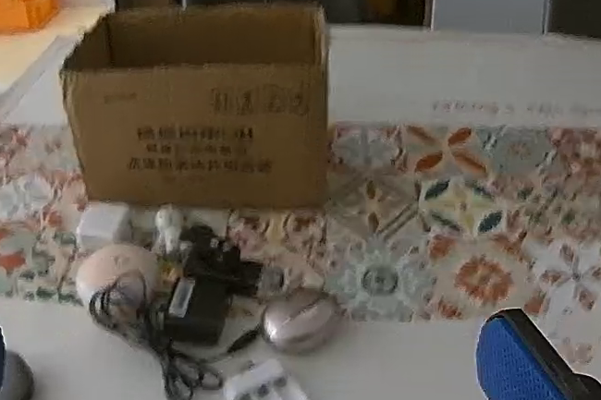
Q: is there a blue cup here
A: no
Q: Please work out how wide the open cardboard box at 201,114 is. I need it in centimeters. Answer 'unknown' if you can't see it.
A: 23.0 cm
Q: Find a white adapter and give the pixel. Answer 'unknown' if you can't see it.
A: 105,226
